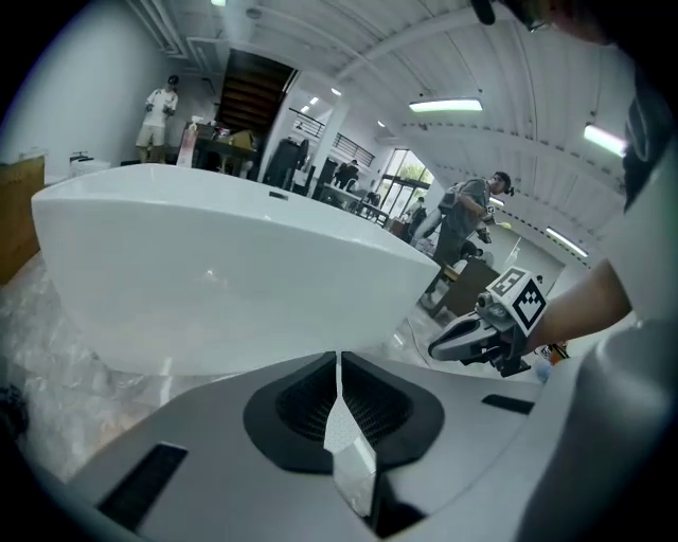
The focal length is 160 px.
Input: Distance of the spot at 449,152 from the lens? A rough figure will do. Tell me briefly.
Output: From the viewpoint of this photo, the spot at 449,152 is 2969 millimetres away.
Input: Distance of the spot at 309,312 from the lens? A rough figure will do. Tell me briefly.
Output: From the viewpoint of this photo, the spot at 309,312 is 471 millimetres away.
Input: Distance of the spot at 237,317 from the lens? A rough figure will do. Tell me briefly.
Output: From the viewpoint of this photo, the spot at 237,317 is 357 millimetres away.
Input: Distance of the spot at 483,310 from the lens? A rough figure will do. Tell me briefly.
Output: From the viewpoint of this photo, the spot at 483,310 is 203 millimetres away.
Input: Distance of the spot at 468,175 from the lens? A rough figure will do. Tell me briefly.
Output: From the viewpoint of this photo, the spot at 468,175 is 3389 millimetres away.
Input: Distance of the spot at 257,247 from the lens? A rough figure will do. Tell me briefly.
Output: From the viewpoint of this photo, the spot at 257,247 is 291 millimetres away.
